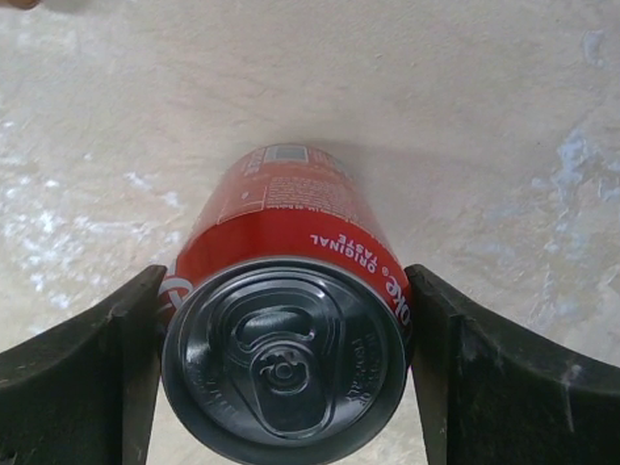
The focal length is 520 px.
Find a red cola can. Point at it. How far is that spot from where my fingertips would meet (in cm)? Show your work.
Where the fingertips would meet: at (287, 274), depth ≈ 15.0 cm
Red cola can: at (284, 290), depth ≈ 10.9 cm
Ahead = object depth − fingertip depth = 10.9 − 15.0 = -4.1 cm
Right of the fingertips ≈ 0.0 cm
Down from the fingertips ≈ -0.1 cm
Total distance = √(ahead² + right² + down²) = √((-4.1)² + 0.0² + (-0.1)²) = 4.1 cm
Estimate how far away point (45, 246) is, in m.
0.239
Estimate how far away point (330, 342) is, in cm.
11.2
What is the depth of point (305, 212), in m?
0.122
